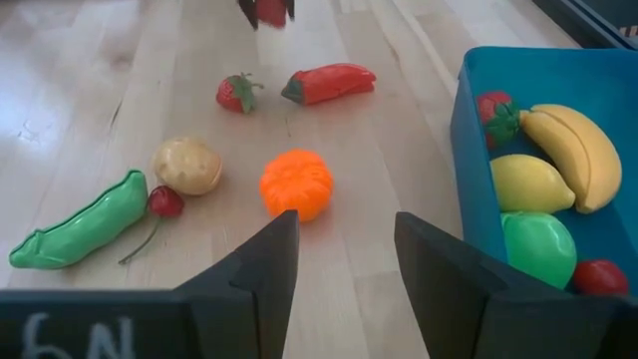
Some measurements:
Q: Still short of the lemon near column 532, row 189 after the jaws advance 170 mm straight ahead?
A: Nope.
Q: Still short of the tan potato near column 186, row 165 after the jaws advance 82 mm straight ahead?
A: Yep.
Q: Still short of the pea pod near column 58, row 244 after the jaws advance 210 mm straight ahead?
A: Nope.
Q: Still short of the banana near column 579, row 148 after the jaws advance 90 mm straight ahead?
A: Yep.
Q: Should the TCP slide left or right to align with the pea pod near column 58, row 244?
A: Left.
